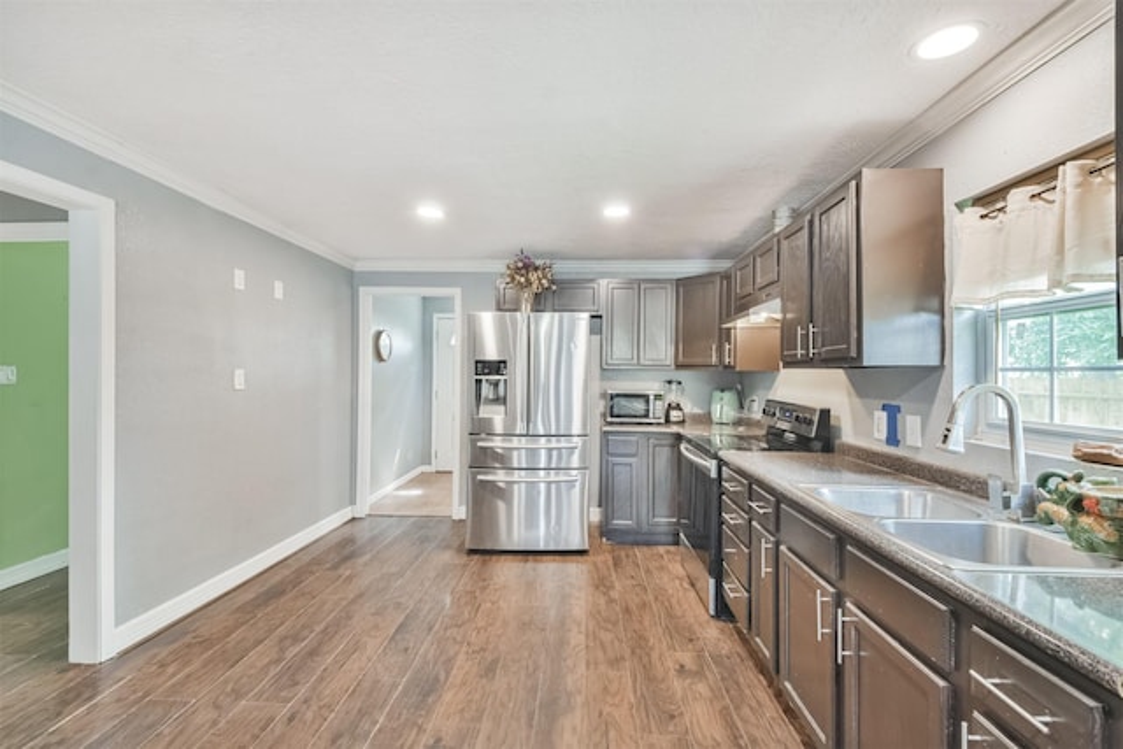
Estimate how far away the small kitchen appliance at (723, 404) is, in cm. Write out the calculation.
Opposite edges: (725, 389), (725, 424)
True size: about 30.6 cm
Apparent size = 424 - 389 = 35 px
Focal length: about 500 px
Depth = focal length * true size / apparent size = 500 * 30.6 / 35 = 437.1 cm
